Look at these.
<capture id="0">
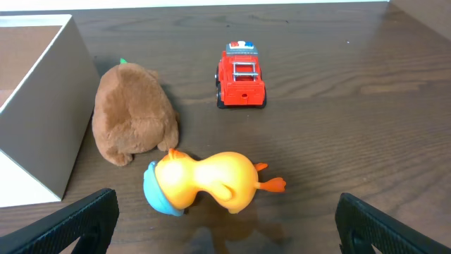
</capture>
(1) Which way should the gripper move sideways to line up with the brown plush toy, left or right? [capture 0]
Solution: Left
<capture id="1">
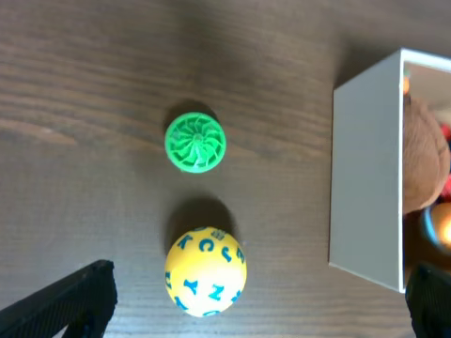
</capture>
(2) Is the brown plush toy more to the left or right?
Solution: Right
